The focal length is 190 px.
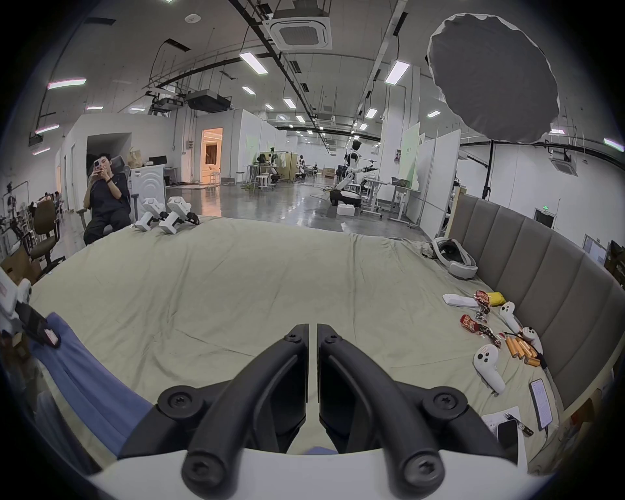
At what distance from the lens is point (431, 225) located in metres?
2.625

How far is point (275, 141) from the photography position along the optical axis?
6.351m

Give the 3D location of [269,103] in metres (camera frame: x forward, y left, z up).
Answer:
(5.794, 1.735, 5.935)

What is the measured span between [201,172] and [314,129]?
472.1 centimetres

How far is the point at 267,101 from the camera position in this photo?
18.839ft

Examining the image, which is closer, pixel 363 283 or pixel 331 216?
pixel 363 283

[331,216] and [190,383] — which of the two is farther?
[331,216]

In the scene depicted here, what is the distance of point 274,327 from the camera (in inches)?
14.57

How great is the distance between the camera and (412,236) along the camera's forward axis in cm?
277.6

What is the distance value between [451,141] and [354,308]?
9.696ft

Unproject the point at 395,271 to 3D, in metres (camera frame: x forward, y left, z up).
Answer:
(0.645, -0.310, -0.080)

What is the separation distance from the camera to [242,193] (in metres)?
4.813

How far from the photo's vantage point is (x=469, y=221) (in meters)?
0.733

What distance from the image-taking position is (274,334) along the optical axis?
0.354 metres

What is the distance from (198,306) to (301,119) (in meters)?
7.919

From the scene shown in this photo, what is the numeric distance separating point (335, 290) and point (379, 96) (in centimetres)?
726.2

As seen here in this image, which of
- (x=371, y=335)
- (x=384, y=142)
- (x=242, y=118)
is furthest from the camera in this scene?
(x=242, y=118)

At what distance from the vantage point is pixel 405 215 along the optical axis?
155.86 inches

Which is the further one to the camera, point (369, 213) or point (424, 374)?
point (369, 213)

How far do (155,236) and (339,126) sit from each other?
7.630 metres

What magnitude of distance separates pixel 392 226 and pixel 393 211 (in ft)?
4.549

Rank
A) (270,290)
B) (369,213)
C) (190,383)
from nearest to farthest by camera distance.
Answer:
(190,383)
(270,290)
(369,213)

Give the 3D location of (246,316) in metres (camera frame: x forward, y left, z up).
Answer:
(0.386, 0.148, -0.148)
